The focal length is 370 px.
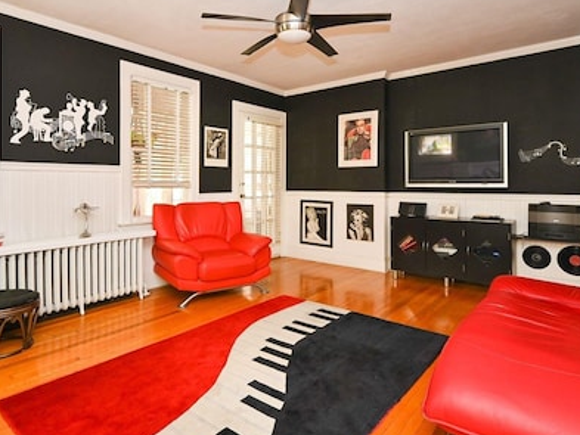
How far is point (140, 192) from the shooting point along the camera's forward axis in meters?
4.23

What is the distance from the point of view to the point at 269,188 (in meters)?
6.07

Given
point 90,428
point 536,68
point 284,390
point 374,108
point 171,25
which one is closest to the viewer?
point 90,428

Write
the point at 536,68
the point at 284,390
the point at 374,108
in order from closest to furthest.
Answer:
the point at 284,390
the point at 536,68
the point at 374,108

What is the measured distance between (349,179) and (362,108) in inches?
42.0

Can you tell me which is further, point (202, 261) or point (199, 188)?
point (199, 188)

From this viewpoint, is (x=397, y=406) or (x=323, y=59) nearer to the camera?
(x=397, y=406)

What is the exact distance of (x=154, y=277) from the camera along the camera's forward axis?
170 inches

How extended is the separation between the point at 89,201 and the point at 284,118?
3.47m

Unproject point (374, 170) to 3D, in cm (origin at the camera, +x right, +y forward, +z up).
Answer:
(119, 537, 71)

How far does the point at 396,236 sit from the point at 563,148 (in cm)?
207

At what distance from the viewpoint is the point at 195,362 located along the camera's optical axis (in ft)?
8.81

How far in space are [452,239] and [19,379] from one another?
4.31m

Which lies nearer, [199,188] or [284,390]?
[284,390]

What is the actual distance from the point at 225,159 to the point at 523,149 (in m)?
3.72

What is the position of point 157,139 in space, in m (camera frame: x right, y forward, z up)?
(-1.60, 4.27, 0.95)

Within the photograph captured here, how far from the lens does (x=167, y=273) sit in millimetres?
3947

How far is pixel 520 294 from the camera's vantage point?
2761mm

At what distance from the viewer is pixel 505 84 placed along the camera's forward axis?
4494 mm

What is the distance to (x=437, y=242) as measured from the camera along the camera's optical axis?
465 centimetres

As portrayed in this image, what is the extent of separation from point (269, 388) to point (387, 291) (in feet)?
8.07

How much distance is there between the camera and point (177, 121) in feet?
14.6

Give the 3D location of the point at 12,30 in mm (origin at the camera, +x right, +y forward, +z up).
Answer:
(-2500, 3021, 1690)
